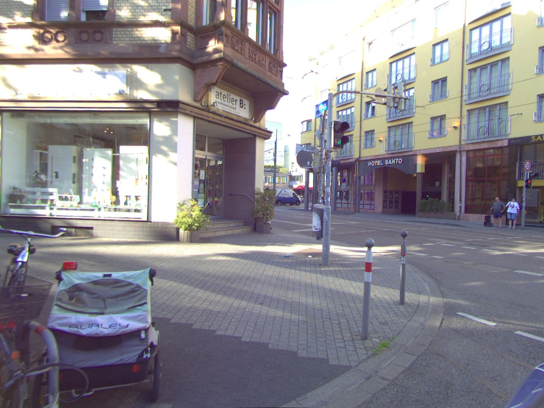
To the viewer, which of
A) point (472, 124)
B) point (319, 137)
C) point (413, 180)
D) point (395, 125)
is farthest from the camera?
point (319, 137)

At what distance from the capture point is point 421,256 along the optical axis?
8.60 metres

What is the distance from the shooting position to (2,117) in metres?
9.06

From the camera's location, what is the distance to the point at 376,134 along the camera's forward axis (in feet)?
101

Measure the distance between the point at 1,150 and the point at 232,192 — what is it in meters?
6.58

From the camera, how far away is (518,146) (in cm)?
2074

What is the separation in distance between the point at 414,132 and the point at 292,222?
14662 mm

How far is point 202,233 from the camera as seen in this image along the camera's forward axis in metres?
9.46

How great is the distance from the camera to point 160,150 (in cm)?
866

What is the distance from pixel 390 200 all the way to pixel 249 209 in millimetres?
25901

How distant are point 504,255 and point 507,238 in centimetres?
492

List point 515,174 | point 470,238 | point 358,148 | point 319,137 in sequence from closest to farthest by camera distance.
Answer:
1. point 470,238
2. point 515,174
3. point 358,148
4. point 319,137

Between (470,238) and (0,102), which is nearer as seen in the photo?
(0,102)

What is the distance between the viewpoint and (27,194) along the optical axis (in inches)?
373

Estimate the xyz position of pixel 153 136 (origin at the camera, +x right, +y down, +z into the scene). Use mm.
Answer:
(-3033, -1664, 8671)

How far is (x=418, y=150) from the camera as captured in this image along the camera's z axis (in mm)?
26848

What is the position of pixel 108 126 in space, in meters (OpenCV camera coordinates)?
(-5.06, -2.31, 10.50)

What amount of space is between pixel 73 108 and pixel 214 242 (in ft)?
16.0

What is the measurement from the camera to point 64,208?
9343mm

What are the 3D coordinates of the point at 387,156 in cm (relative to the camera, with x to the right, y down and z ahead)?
(1021, -406, 2971)

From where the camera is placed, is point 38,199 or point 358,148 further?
point 358,148

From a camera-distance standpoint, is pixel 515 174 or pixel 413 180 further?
pixel 413 180

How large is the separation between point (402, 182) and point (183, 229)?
102ft
